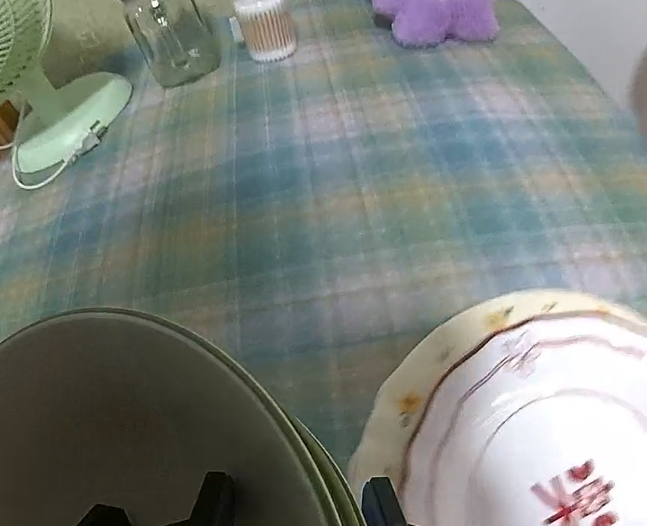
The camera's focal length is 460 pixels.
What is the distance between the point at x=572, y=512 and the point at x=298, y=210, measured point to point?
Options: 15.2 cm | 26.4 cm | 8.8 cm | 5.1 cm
26.4 cm
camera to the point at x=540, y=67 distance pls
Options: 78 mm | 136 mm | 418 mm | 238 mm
418 mm
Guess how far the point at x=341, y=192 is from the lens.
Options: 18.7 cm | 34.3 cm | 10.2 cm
34.3 cm
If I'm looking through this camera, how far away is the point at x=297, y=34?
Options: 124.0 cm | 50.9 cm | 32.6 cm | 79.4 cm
50.9 cm
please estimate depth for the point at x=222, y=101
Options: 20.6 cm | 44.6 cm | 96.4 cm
44.6 cm
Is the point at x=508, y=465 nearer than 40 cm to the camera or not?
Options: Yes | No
Yes
